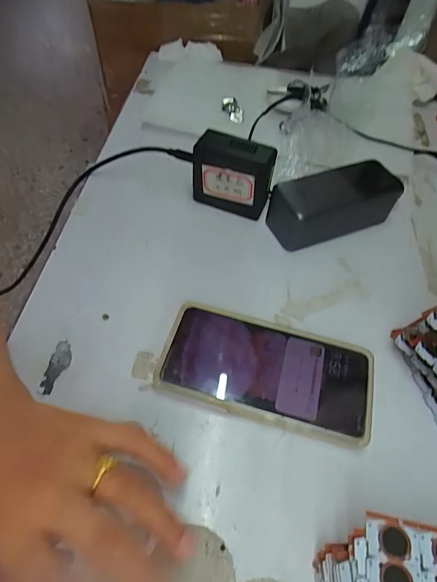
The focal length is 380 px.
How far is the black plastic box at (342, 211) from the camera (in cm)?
39.3
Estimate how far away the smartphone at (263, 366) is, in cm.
30.7
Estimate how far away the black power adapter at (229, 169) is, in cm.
39.5
